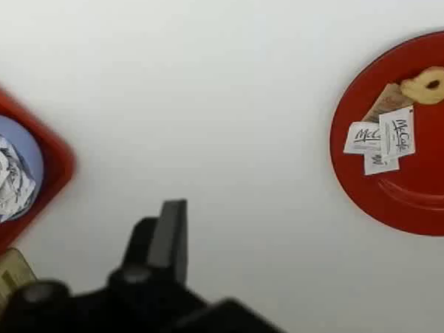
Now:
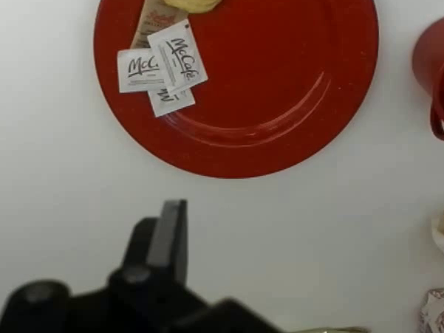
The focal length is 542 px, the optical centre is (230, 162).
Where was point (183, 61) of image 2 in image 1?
[400, 137]
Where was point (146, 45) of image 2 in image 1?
[375, 120]
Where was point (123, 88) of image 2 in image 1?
[346, 149]
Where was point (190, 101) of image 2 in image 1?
[396, 167]
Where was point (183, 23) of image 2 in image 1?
[408, 108]
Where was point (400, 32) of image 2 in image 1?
out of view
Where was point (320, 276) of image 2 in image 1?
out of view
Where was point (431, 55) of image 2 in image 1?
out of view
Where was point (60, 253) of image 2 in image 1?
[249, 262]
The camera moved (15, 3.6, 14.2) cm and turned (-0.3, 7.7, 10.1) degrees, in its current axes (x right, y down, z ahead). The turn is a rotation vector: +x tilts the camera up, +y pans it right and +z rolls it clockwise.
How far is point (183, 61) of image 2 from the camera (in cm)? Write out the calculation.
Match in image 1: (400, 137)
Lens distortion: small
Without the rotation = (400, 137) rotated by (0.3, -7.7, -10.1) degrees = (316, 113)
Disparity in x = 316 - 183 = 133 px
Pixels from centre = 316 - 230 = 86 px
Depth = (focal length * move right - pixels from centre * move ahead) / disparity = (542 * 15 - 86 * 14.2) / 133 = (8130 - 1221.2) / 133 = 6908.8 / 133 = 51.9 cm
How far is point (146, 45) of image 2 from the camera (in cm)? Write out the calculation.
Match in image 1: (375, 120)
Lens distortion: small
Without the rotation = (375, 120) rotated by (0.3, -7.7, -10.1) degrees = (290, 100)
Disparity in x = 290 - 146 = 144 px
Pixels from centre = 290 - 230 = 60 px
Depth = (focal length * move right - pixels from centre * move ahead) / disparity = (542 * 15 - 60 * 14.2) / 144 = (8130 - 852) / 144 = 7278 / 144 = 50.5 cm
